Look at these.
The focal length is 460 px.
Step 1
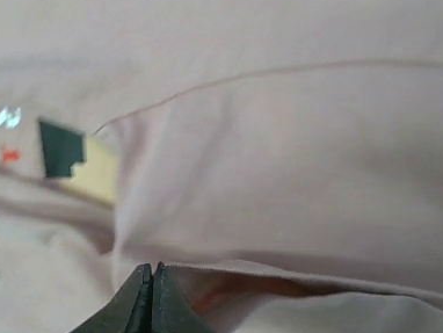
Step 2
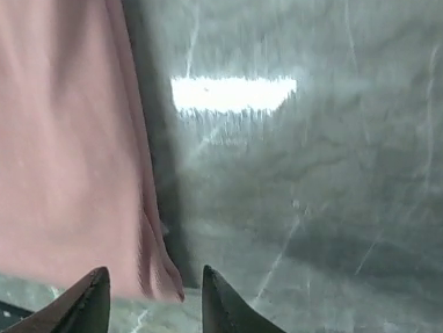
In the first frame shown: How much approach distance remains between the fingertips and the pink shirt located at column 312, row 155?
4.7 cm
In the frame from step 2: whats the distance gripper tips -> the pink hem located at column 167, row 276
3.1 cm
